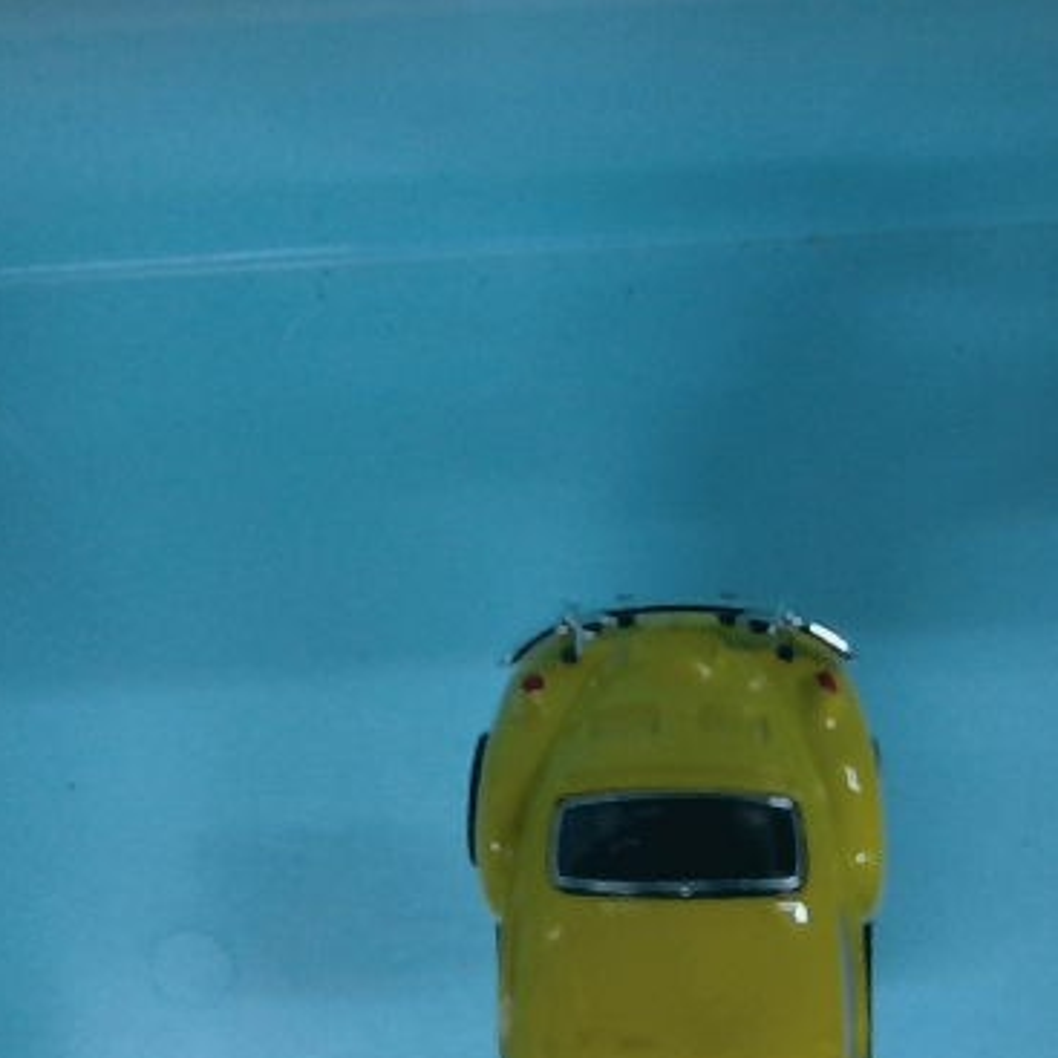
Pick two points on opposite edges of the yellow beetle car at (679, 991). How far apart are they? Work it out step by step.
Real size ≈ 4.0 cm
Edges: (500, 991), (869, 991)
Apparent size = 869 - 500 = 369 px
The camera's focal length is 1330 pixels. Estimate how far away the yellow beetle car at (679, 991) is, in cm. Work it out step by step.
Distance from the camera = focal length · real size / apparent size = 1330 · 4.0 / 369 = 14.4 cm
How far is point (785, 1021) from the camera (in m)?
0.14
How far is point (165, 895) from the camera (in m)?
0.21
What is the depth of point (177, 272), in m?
0.20
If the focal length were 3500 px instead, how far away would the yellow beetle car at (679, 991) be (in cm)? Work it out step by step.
Distance from the camera = focal length · real size / apparent size = 3500 · 4.0 / 369 = 37.9 cm
